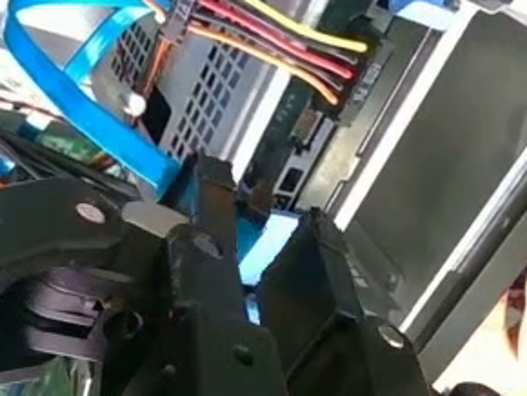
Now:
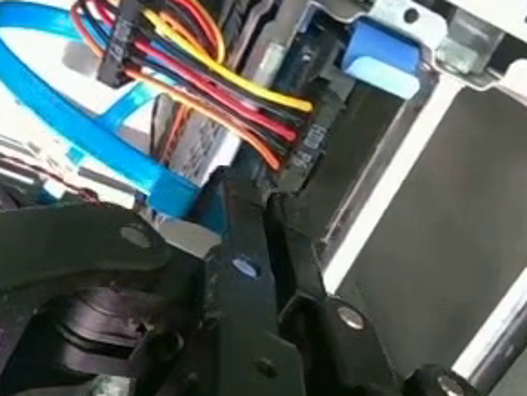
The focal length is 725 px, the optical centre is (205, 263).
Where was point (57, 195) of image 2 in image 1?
[40, 127]
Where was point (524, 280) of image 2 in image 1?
[518, 165]
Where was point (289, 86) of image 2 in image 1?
[333, 25]
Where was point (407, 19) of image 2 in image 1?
out of view
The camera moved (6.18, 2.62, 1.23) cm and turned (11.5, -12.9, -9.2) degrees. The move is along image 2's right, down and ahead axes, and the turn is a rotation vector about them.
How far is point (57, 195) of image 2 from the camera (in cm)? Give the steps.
Same point in image 1: (40, 127)
Lens distortion: small
Corrected for the turn = (40, 127) rotated by (-11.5, 12.9, 9.2) degrees = (219, 265)
Parallax in x = 219 - 57 = 162 px
Pixels from centre = 219 - 205 = 14 px
Depth = (focal length · move right - pixels from centre · move ahead) / parallax = (725 · 6.18 - 14 · 1.23) / 162 = (4480.5 - 17.22) / 162 = 4463.28 / 162 = 27.6 cm
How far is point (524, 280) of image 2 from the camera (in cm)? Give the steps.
Same point in image 1: (518, 165)
Lens distortion: small
Corrected for the turn = (518, 165) rotated by (-11.5, 12.9, 9.2) degrees = (738, 381)
Parallax in x = 738 - 524 = 214 px
Pixels from centre = 738 - 205 = 533 px
Depth = (focal length · move right - pixels from centre · move ahead) / parallax = (725 · 6.18 - 533 · 1.23) / 214 = (4480.5 - 655.59) / 214 = 3824.91 / 214 = 17.9 cm
